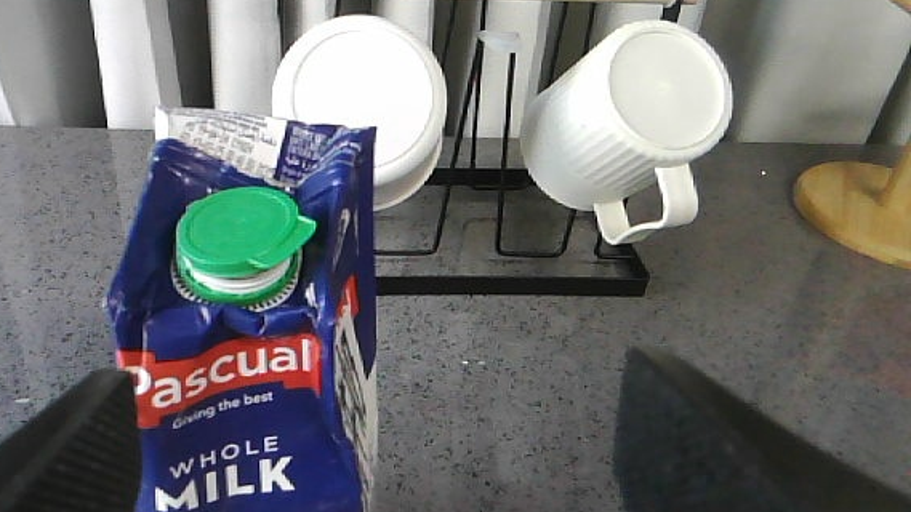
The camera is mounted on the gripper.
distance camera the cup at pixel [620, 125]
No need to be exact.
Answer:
0.38 metres
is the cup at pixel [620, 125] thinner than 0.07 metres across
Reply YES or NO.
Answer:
NO
